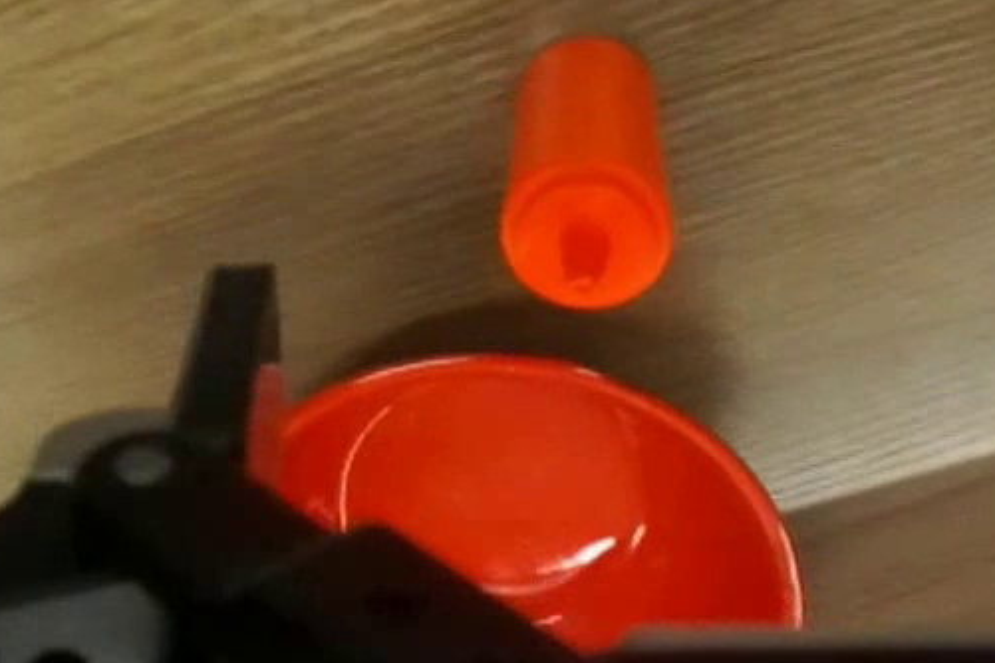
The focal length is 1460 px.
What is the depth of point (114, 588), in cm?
10.9
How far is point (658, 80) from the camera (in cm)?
37.7
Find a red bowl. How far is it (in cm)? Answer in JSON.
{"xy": [565, 489], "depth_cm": 42.6}
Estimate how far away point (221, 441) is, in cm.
12.3
